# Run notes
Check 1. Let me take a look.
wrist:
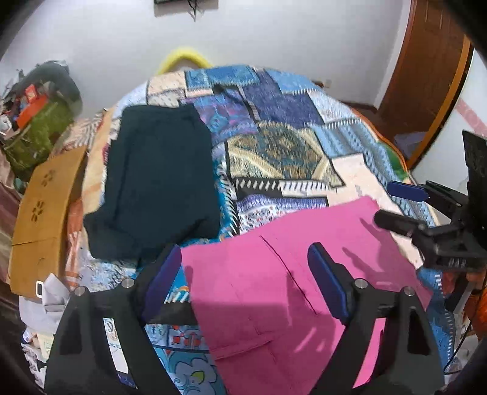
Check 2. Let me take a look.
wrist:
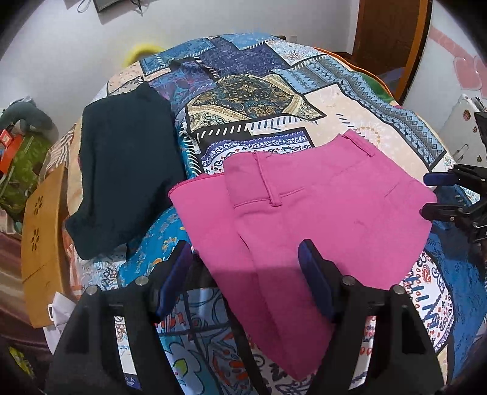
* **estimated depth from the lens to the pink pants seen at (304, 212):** 0.14 m
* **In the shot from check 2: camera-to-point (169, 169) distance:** 0.22 m
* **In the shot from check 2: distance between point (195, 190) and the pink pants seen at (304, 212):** 0.09 m
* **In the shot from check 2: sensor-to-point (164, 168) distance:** 0.22 m
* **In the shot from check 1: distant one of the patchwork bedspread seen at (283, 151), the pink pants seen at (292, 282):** the patchwork bedspread
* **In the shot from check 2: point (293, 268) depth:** 0.11 m
